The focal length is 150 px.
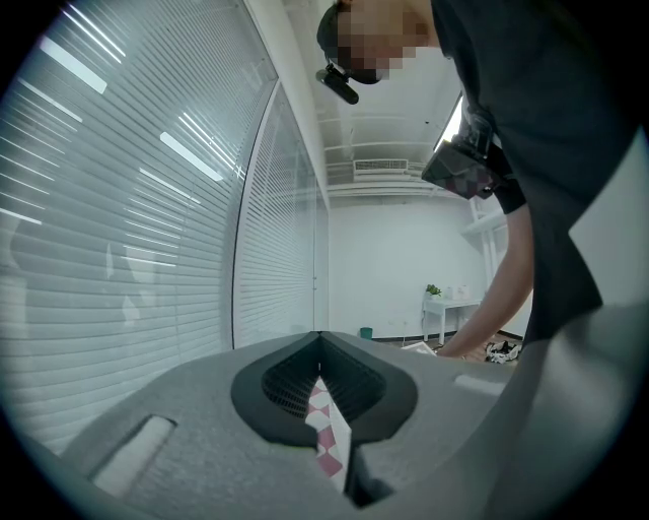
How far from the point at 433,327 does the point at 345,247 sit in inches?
88.44

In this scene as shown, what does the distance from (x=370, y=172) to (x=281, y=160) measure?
1905mm

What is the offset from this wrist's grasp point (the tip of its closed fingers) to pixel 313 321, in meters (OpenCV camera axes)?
(-0.113, 0.613, 1.461)

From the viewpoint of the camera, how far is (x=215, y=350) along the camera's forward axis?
13.90 inches

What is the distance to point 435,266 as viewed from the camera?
247.5 centimetres

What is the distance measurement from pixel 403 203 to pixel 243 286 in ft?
10.245

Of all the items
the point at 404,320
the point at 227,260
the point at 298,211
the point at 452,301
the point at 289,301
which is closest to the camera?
the point at 227,260

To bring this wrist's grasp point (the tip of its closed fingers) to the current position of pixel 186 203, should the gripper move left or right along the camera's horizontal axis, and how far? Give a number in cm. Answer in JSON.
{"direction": "left", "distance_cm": 34.9}

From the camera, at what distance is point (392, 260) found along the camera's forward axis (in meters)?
2.634

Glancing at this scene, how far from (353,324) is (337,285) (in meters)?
0.771

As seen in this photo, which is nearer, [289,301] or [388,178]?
[289,301]

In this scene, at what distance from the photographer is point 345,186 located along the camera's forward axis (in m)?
2.444

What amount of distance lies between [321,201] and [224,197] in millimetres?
1848

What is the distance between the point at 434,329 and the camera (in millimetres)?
2319

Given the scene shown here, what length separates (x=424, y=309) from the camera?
2414mm

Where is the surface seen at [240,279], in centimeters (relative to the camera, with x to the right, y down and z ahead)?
(-28.8, 7.1, 49.3)

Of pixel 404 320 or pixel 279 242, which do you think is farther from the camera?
pixel 404 320

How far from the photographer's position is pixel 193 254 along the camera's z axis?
1.048 ft

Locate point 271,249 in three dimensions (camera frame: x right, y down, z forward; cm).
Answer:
(-25.8, -4.9, 72.9)

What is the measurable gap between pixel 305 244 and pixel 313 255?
0.299m

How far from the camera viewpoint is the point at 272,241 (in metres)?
0.742

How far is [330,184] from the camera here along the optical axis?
274.0 centimetres

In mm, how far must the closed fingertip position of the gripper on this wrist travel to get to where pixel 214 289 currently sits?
424

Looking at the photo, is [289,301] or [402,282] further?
[402,282]

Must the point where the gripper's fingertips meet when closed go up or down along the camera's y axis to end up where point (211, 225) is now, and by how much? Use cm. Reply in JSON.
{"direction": "up", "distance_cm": 14.9}

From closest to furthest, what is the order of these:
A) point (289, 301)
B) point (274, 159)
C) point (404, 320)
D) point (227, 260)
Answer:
1. point (227, 260)
2. point (274, 159)
3. point (289, 301)
4. point (404, 320)

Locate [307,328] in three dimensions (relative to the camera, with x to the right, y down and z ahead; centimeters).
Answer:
(-14.6, 63.9, 133.5)
